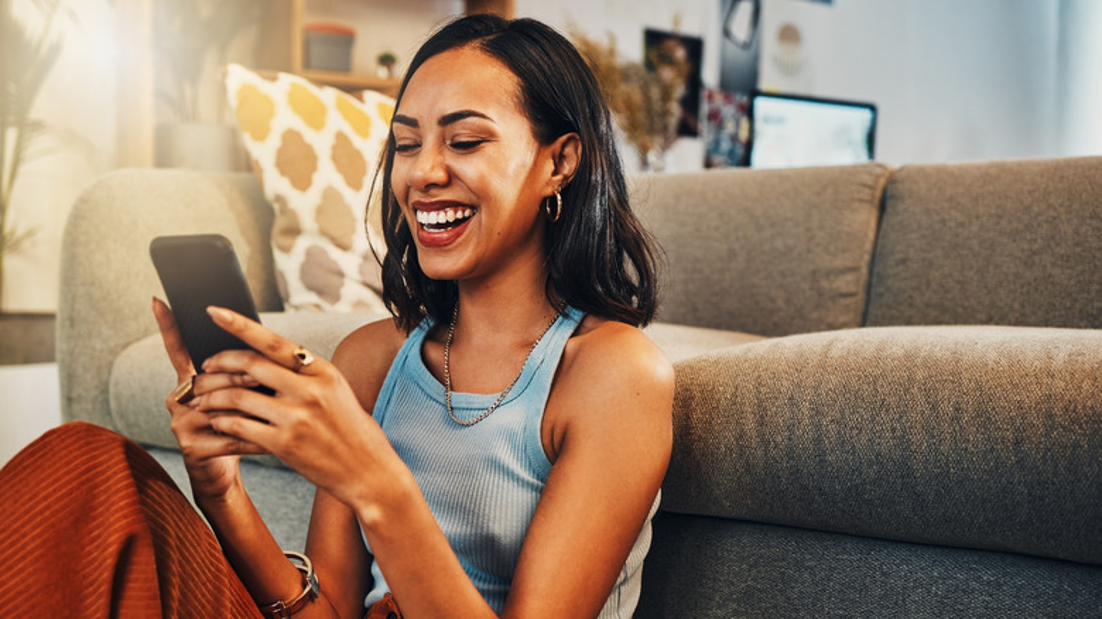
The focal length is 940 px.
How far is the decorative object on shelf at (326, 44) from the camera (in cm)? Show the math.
Opposite edges: (303, 47), (353, 47)
Physical size: about 16.4 cm
Size in pixels = 353 - 303 = 50 px
Distance = focal length * physical size / size in pixels = 940 * 16.4 / 50 = 308.3 cm
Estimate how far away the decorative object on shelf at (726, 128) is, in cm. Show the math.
Opposite edges: (728, 91), (723, 168)
Physical size: about 33.6 cm
Size in pixels = sqrt((728 - 723)^2 + (168 - 91)^2) = 77 px
Distance = focal length * physical size / size in pixels = 940 * 33.6 / 77 = 410.2 cm
